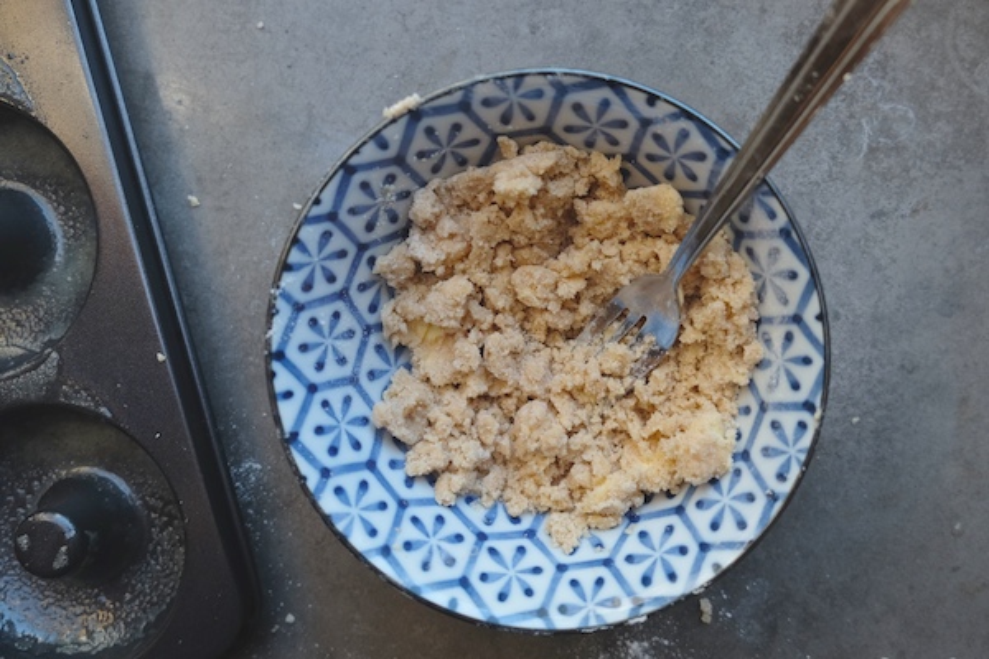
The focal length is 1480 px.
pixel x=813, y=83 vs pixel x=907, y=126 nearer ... Pixel x=813, y=83
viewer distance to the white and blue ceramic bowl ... 17 in
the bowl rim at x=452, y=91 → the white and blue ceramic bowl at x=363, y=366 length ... 3 in
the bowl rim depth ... 16 in
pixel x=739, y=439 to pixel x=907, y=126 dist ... 5 in
